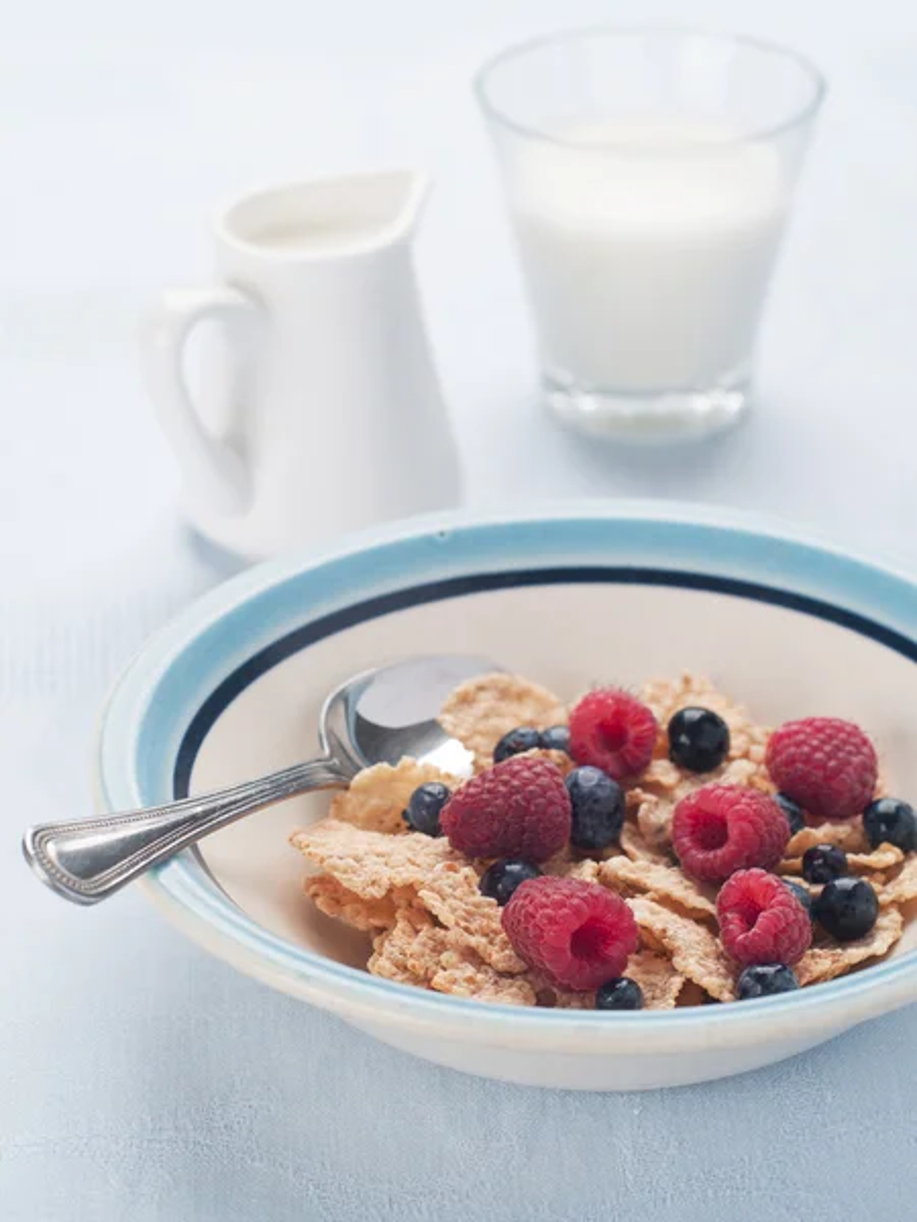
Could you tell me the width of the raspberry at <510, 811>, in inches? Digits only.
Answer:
0.7
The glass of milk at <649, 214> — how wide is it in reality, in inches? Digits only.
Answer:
2.6
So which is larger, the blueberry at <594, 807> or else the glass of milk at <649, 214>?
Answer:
glass of milk
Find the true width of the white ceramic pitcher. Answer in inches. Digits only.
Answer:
3.3
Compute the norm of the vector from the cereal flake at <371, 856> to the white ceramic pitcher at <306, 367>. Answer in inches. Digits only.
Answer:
6.3
